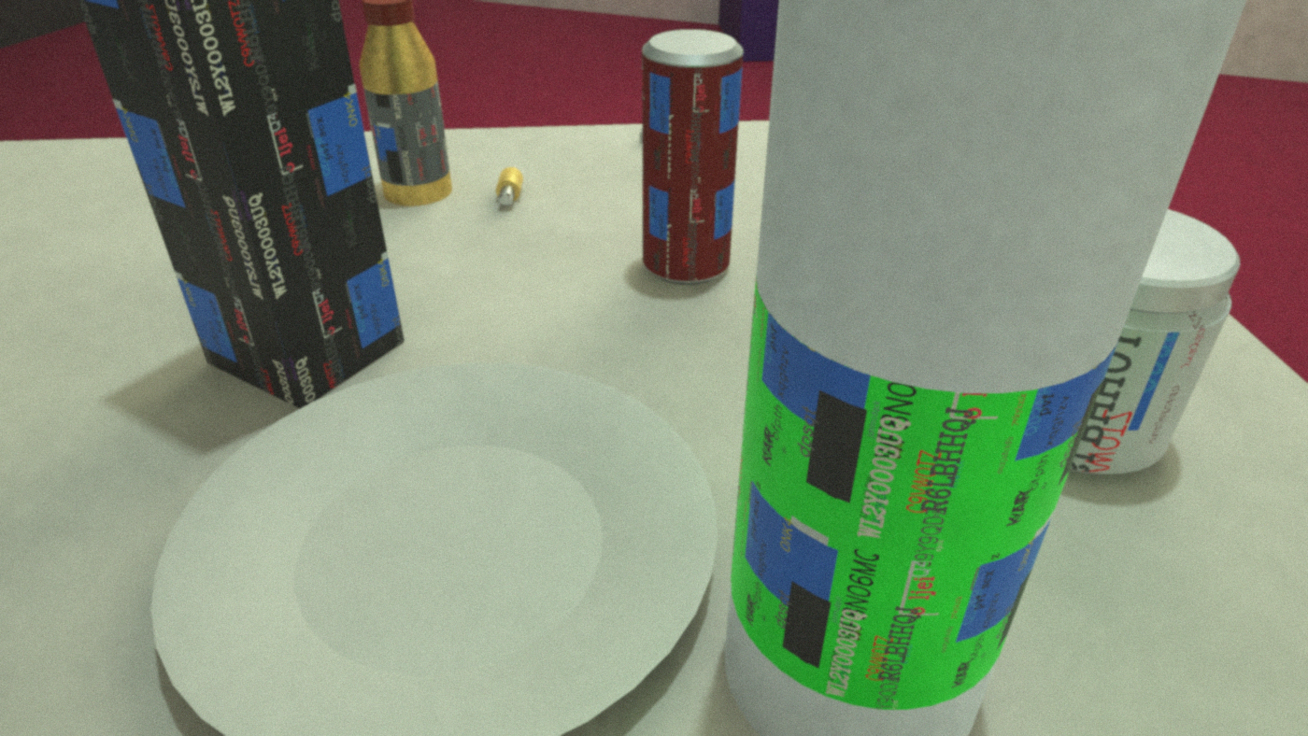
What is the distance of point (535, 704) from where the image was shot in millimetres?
286

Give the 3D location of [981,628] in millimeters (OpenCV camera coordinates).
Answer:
(89, 71, 241)

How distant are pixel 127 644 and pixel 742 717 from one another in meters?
0.22

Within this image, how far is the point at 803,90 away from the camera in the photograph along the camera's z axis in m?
0.18

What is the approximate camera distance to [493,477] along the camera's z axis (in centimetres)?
38.6

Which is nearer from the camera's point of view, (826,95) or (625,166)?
(826,95)

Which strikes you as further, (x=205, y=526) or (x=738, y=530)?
(x=205, y=526)

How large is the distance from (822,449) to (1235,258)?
24.1cm

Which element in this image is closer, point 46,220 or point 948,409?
point 948,409

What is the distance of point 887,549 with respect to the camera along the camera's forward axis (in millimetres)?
219

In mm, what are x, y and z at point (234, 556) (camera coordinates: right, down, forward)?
(-160, 72, 339)

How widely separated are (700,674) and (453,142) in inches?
20.22

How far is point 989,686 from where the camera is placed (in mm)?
308

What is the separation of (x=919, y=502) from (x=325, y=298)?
309 millimetres

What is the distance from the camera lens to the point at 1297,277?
183.4cm

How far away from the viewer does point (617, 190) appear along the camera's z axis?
2.073ft

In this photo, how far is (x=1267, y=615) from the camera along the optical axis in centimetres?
33.3
